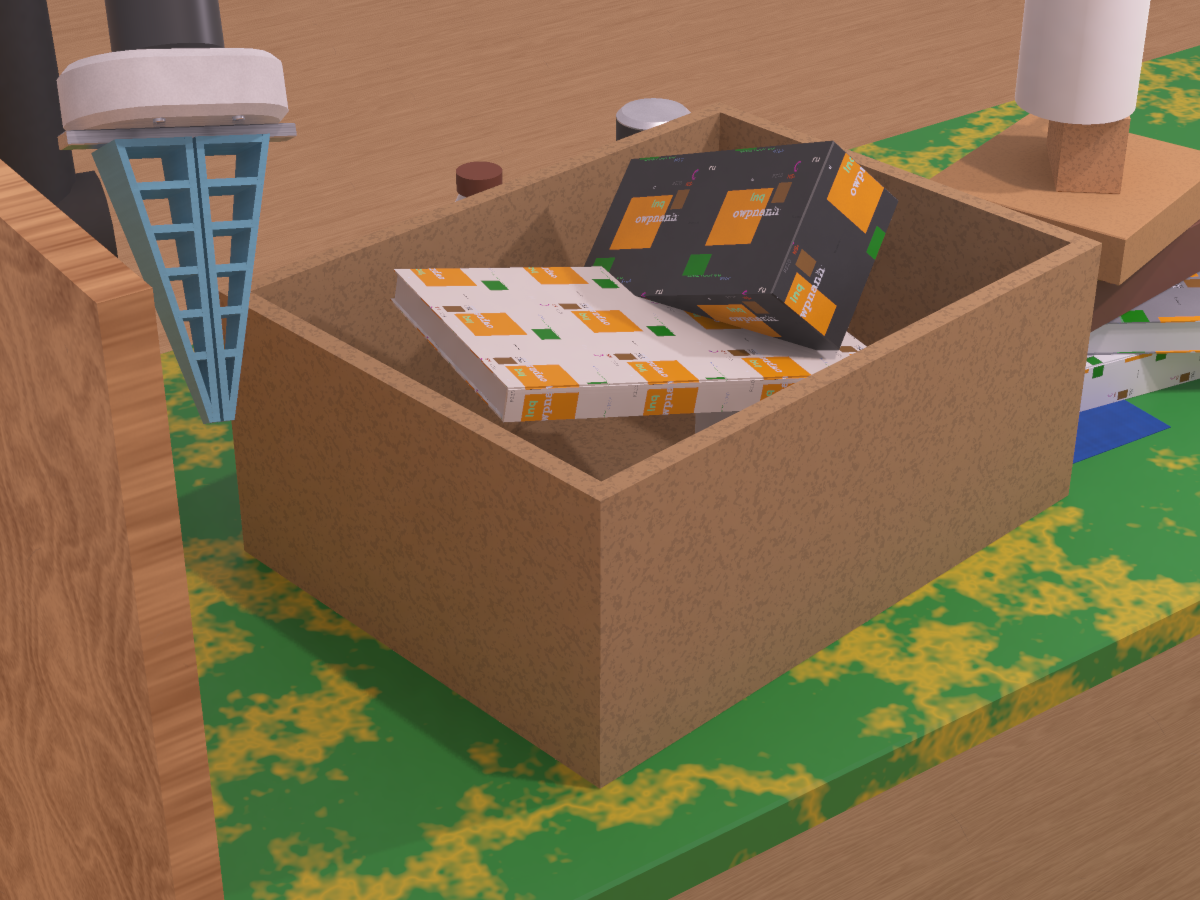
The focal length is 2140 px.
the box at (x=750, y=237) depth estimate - 1.17 m
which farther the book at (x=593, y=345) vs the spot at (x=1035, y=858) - the spot at (x=1035, y=858)
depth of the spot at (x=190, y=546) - 1.26 m
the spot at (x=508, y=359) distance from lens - 1.10 m
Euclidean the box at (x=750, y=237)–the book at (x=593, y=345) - 0.11 m
